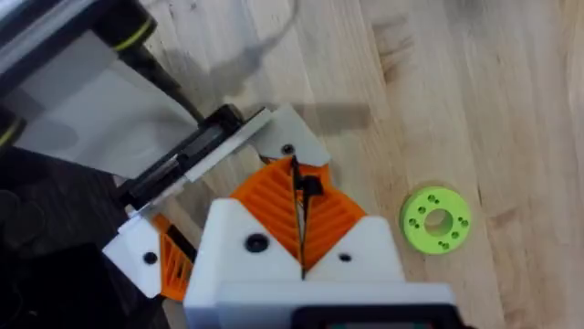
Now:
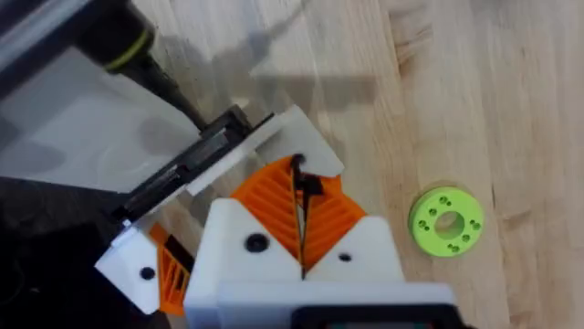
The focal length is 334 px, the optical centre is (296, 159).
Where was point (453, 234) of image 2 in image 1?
[442, 231]
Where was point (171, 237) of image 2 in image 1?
[172, 226]
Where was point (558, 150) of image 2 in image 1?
[538, 149]
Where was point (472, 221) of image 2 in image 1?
[460, 218]
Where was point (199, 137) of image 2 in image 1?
[197, 128]
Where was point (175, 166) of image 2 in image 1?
[176, 155]
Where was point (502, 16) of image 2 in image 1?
[476, 27]
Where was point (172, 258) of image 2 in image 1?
[173, 244]
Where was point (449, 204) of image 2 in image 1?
[437, 202]
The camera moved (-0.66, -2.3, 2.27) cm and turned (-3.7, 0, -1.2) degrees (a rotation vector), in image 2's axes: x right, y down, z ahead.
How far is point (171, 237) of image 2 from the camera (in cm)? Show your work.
In image 1: (172, 226)
Lens distortion: small
With the camera's turn undone = (172, 226) rotated by (3.7, 0, 1.2) degrees = (172, 201)
Shift in y = 201 - 237 = -36 px
Pixels from centre = 201 - 159 = 42 px
Depth = (focal length * move down - pixels from centre * move ahead) / shift = (334 * (-2.3) - 42 * 2.27) / (-36) = (-768.2 - 95.34) / (-36) = -863.54 / (-36) = 24.0 cm
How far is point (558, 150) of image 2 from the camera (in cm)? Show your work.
In image 1: (538, 149)
Lens distortion: small
With the camera's turn undone = (538, 149) rotated by (3.7, 0, 1.2) degrees = (539, 132)
Shift in x = 539 - 558 = -19 px
Pixels from centre = 539 - 296 = 243 px
Depth = (focal length * move right - pixels from centre * move ahead) / shift = (334 * (-0.66) - 243 * 2.27) / (-19) = (-220.44 - 551.61) / (-19) = -772.05 / (-19) = 40.6 cm
